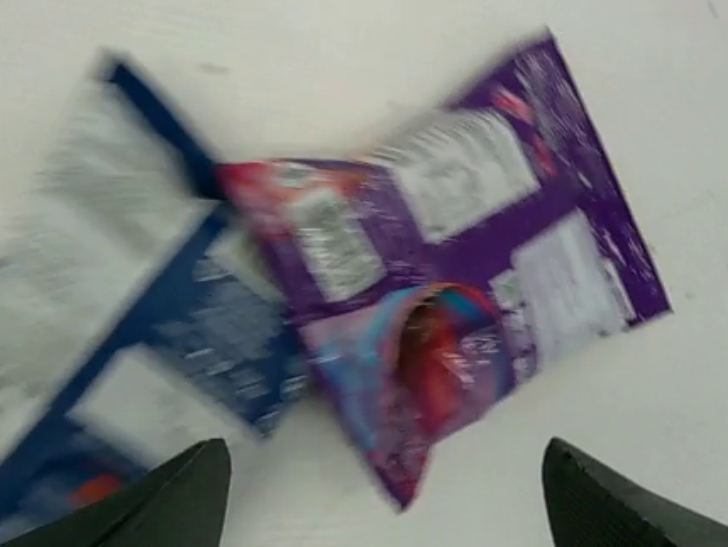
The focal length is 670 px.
Input: Can you see the purple foil packet?
Output: Yes
